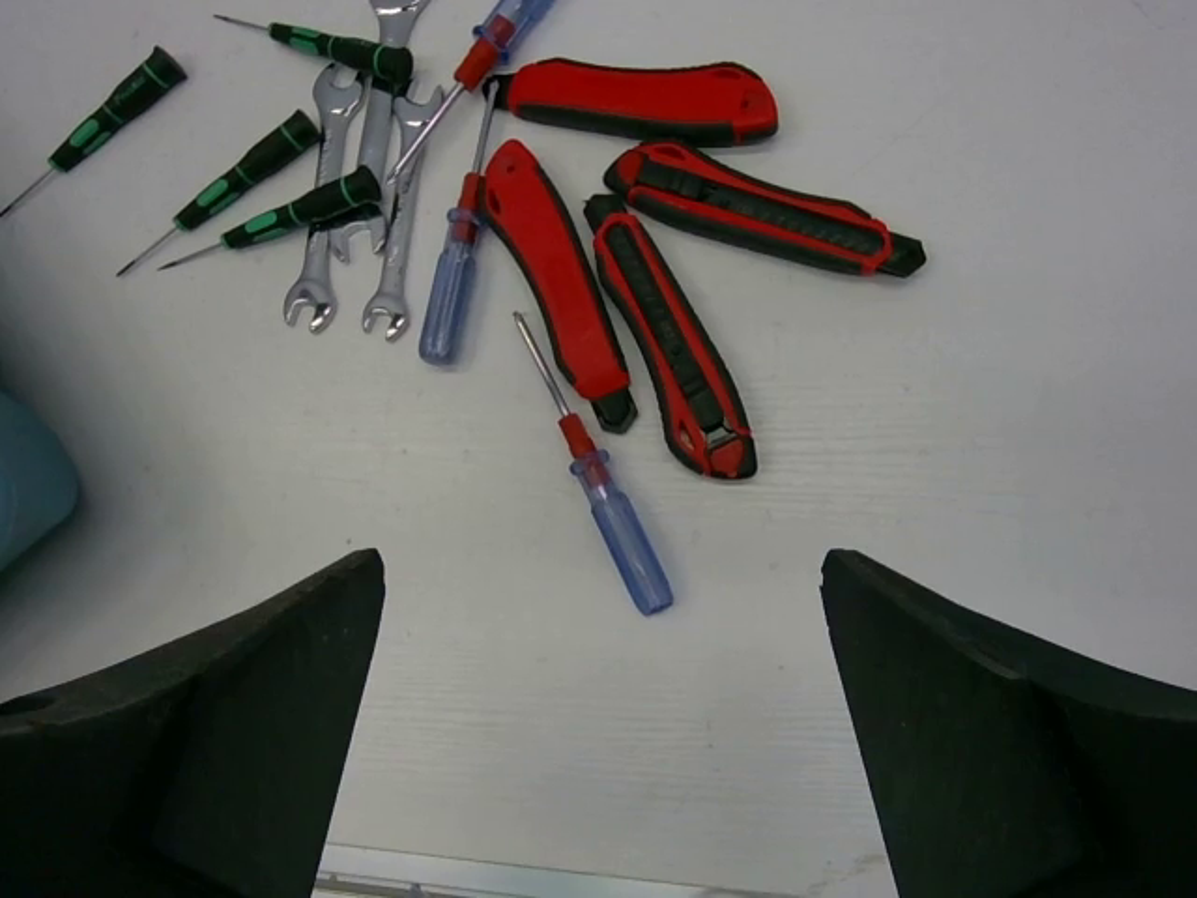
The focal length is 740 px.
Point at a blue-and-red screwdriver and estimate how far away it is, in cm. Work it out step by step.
Location: (646, 580)
Edge pixels: (518, 312), (660, 611)
Size in the image = sqrt((660 - 518)^2 + (611 - 312)^2) = 331 px
Real size: about 16.7 cm
Distance from the camera = focal length * real size / size in the image = 740 * 16.7 / 331 = 37.3 cm
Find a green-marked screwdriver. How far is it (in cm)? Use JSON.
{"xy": [296, 135], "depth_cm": 40.6}
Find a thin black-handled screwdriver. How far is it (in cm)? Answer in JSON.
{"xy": [339, 197], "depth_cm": 38.9}
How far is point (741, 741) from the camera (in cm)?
33.8
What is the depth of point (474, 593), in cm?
36.8
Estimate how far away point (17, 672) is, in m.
0.40
